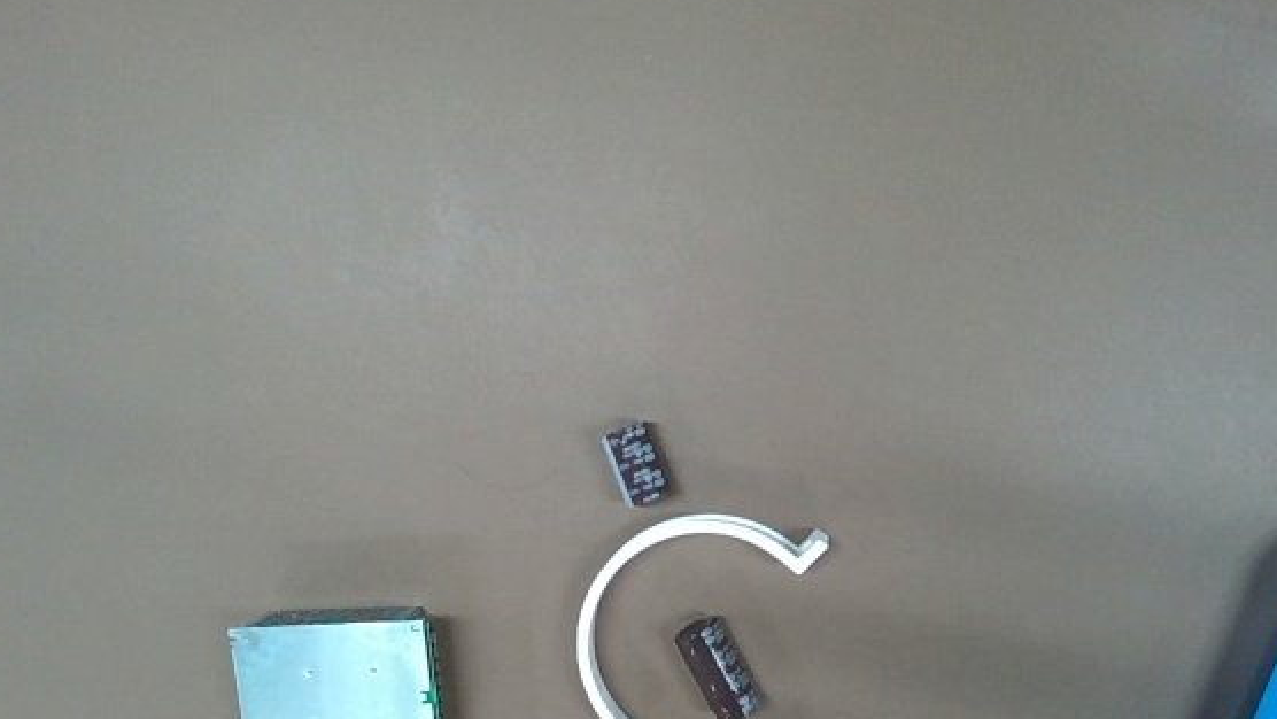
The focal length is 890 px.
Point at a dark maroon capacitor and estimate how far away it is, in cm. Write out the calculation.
Location: (713, 658)
Endpoints: (696, 624), (743, 718)
Apparent size = sqrt((743 - 696)^2 + (718 - 624)^2) = 105 px
Real size ≈ 6.6 cm
Depth = focal length * real size / apparent size = 890 * 6.6 / 105 = 55.9 cm
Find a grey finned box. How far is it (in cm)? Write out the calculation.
Location: (336, 685)
Endpoints: (239, 695), (439, 686)
Apparent size = sqrt((439 - 239)^2 + (695 - 686)^2) = 200 px
Real size ≈ 13.2 cm
Depth = focal length * real size / apparent size = 890 * 13.2 / 200 = 58.7 cm
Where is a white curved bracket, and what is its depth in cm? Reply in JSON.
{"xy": [800, 554], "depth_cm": 53.8}
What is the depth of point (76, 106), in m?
0.566
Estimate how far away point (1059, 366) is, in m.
0.529
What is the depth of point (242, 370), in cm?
57.9
